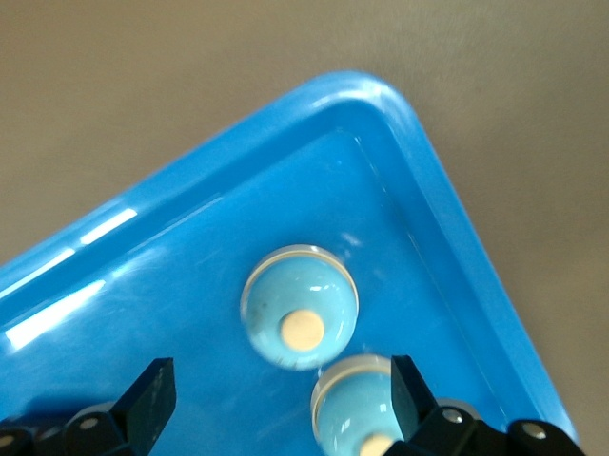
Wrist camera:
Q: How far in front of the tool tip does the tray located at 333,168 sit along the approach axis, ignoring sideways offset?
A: The tray located at 333,168: 4.4 cm.
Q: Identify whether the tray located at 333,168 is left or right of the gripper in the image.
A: Right, that's it.
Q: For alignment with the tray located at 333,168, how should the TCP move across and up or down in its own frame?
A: Move 2.6 cm to the right and 8.8 cm up.
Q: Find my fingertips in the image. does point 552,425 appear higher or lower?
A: Point 552,425 is lower in the image.
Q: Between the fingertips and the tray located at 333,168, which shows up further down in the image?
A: In the image, the fingertips appear further down.
